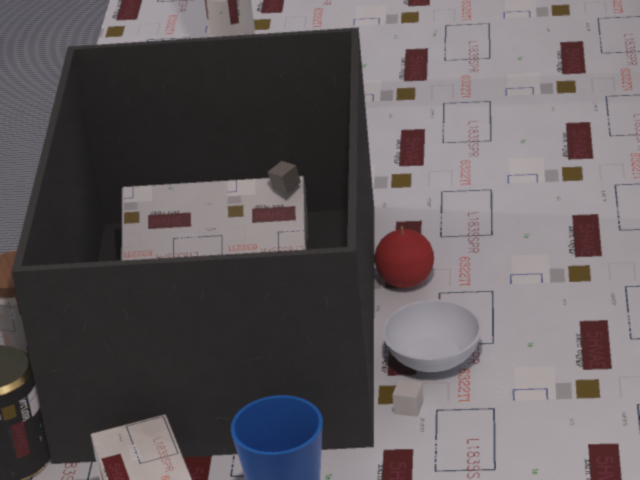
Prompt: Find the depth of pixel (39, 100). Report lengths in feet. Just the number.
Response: 14.2

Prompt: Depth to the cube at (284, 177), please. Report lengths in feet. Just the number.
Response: 6.9

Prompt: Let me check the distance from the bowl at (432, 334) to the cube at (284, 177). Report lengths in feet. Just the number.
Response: 0.7

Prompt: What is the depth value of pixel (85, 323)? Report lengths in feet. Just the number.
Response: 6.0

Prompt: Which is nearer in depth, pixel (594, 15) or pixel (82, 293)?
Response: pixel (82, 293)

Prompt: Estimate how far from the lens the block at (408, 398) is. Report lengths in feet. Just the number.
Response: 6.3

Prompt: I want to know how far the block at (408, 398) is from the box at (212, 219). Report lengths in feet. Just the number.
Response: 1.1

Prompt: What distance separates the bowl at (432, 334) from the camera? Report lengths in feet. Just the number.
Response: 6.7

